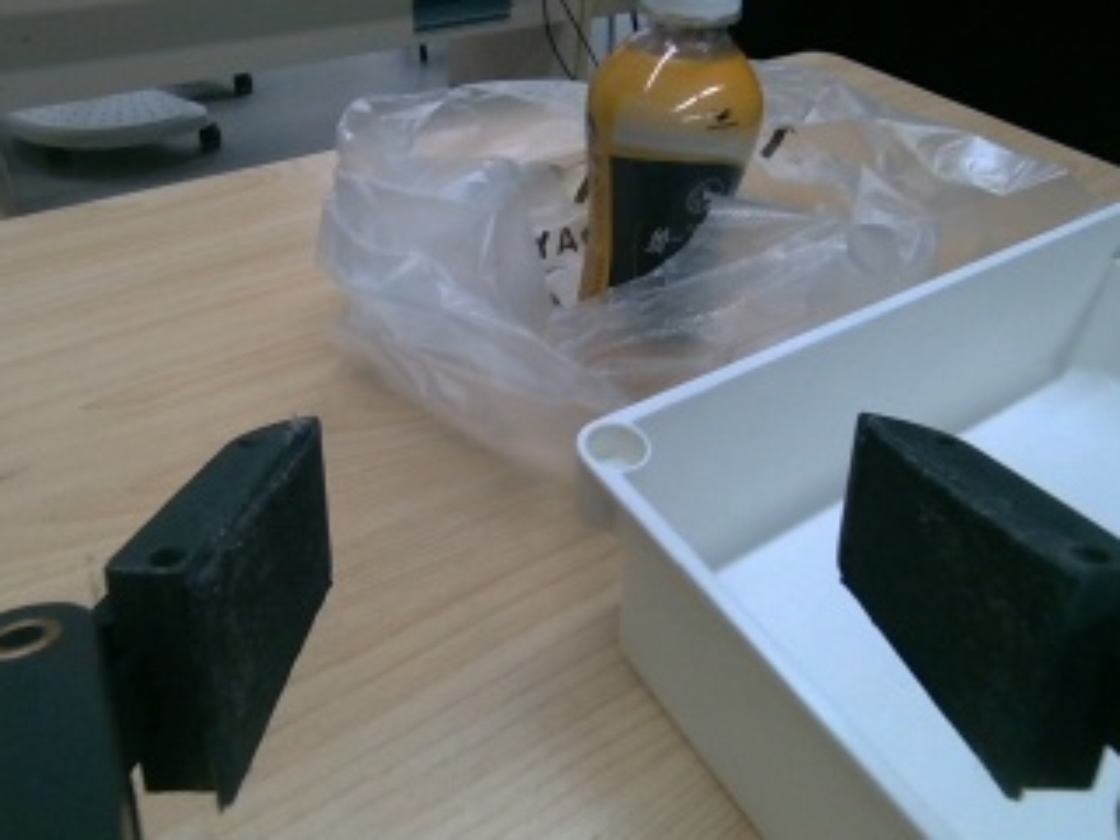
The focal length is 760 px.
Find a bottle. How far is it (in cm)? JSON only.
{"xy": [673, 110], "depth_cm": 23.3}
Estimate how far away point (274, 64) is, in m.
1.361
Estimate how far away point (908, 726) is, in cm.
22.0
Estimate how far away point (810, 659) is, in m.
0.236
